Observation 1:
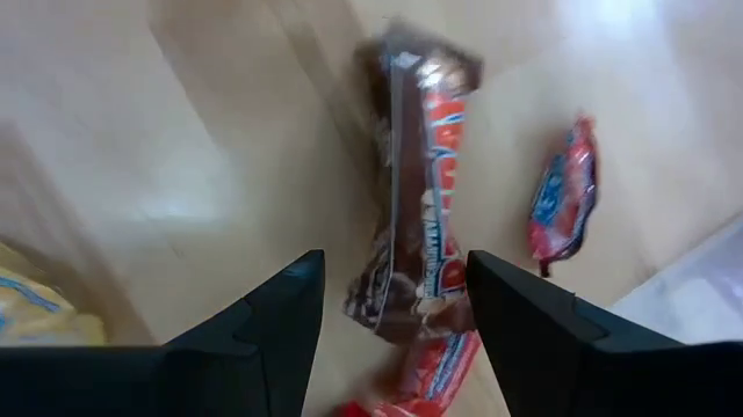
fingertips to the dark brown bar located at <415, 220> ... 19 mm
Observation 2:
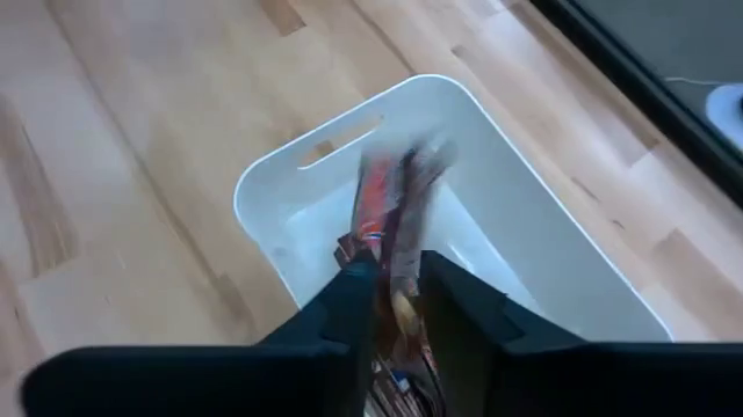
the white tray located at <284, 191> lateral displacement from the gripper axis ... 60 mm left
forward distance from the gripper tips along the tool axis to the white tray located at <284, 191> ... 113 mm
